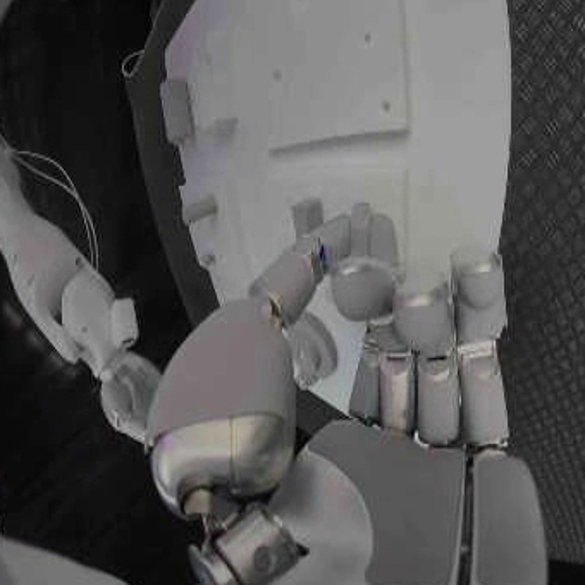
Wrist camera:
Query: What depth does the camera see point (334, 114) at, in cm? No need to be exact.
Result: Around 12 centimeters.
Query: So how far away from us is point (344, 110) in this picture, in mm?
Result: Around 114 millimeters.
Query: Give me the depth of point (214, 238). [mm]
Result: Around 285 millimeters.
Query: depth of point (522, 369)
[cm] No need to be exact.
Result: Around 10 centimeters.
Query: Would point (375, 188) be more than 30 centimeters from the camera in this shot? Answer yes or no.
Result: No.
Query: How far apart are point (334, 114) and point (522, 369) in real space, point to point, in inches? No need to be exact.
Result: Around 7 inches.
